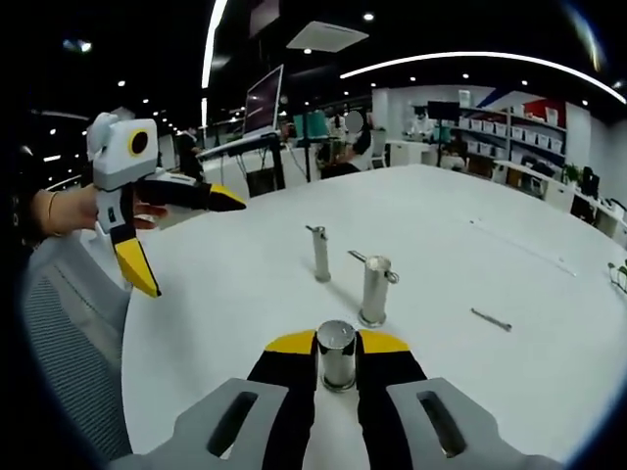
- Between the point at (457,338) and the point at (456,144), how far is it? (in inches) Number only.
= 219.9
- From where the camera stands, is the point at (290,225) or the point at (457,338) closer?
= point at (457,338)
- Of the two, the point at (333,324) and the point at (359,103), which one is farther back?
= point at (359,103)
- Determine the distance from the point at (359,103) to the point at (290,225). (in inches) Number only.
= 250.6
